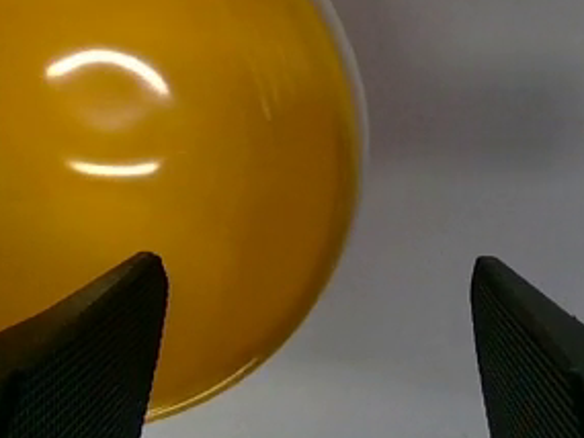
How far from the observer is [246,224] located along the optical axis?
0.565ft

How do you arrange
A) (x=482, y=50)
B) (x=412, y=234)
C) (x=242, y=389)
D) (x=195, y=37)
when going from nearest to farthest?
(x=195, y=37) → (x=482, y=50) → (x=412, y=234) → (x=242, y=389)

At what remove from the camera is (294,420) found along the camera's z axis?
0.247 meters

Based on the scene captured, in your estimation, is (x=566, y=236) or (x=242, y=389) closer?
(x=566, y=236)

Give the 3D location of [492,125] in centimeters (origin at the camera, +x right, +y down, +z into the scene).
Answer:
(5.4, -2.5, 21.0)

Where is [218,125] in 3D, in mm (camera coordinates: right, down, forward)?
(-15, -20, 168)

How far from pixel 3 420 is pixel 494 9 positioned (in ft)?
0.516

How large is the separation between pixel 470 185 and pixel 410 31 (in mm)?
46

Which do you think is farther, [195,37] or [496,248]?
[496,248]

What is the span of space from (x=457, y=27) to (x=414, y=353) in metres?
0.096

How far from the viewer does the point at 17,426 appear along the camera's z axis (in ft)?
0.292

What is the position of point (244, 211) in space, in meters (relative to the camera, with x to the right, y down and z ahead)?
(-0.010, -0.002, 0.172)

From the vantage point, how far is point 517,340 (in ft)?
0.355

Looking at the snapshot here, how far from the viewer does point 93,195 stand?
0.589ft

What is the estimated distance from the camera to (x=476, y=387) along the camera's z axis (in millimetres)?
242

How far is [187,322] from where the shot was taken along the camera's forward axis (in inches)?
6.93

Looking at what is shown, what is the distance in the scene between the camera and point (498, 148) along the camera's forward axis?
0.697 ft

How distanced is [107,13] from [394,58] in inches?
2.99

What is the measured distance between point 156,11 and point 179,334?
0.068m

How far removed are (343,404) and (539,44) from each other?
0.120 metres

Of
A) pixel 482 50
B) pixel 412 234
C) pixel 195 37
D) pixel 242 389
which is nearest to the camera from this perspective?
pixel 195 37

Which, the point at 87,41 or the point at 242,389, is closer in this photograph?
the point at 87,41

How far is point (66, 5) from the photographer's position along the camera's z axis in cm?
16.0
